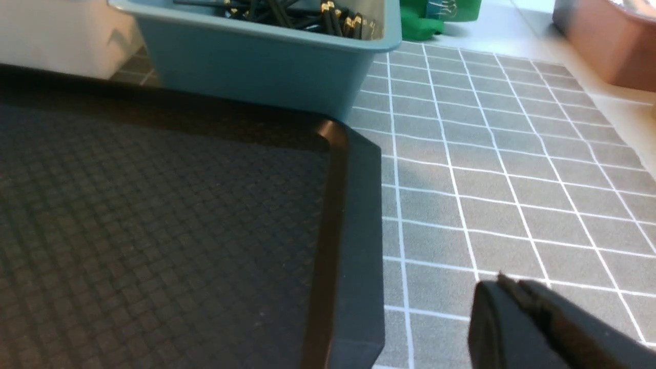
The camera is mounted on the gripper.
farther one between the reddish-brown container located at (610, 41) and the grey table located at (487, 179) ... the reddish-brown container
